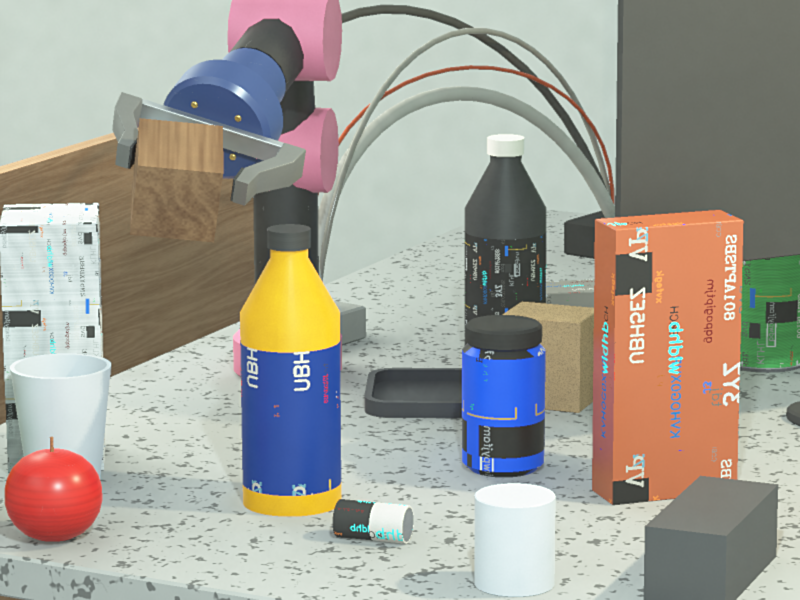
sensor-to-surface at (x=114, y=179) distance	3.0 meters
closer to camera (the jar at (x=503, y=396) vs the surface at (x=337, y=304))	the jar at (x=503, y=396)
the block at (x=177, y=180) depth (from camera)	2.1 meters
